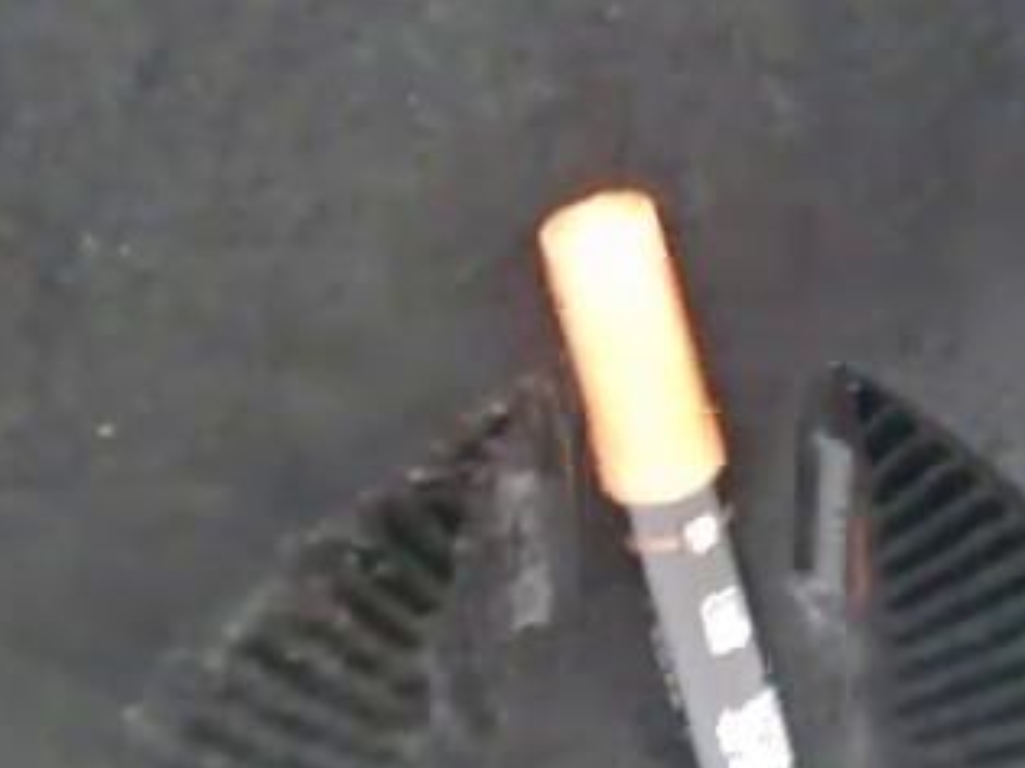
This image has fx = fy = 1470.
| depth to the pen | 13.6 cm. |
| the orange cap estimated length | 2.8 cm. |
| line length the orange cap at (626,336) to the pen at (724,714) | 3.8 cm. |
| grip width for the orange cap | 1.1 cm. |
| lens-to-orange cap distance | 12.5 cm. |
